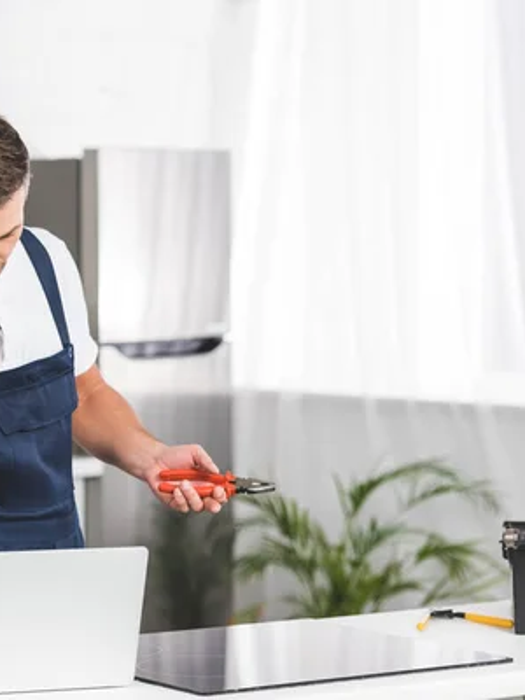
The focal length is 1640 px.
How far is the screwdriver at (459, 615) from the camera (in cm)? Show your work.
Edges: (417, 622), (513, 622)
Real span parallel to the image plane ≈ 16.4 cm
Apparent span = 513 - 417 = 96 px
Distance = focal length * real span / apparent span = 1640 * 16.4 / 96 = 280.2 cm
